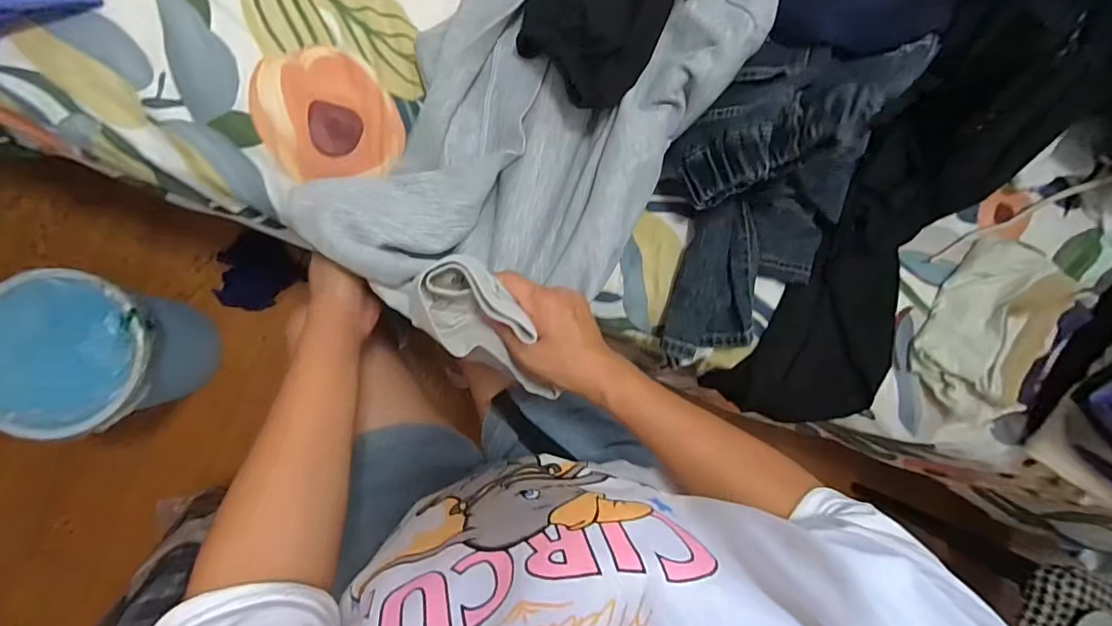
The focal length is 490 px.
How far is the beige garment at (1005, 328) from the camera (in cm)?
58.2
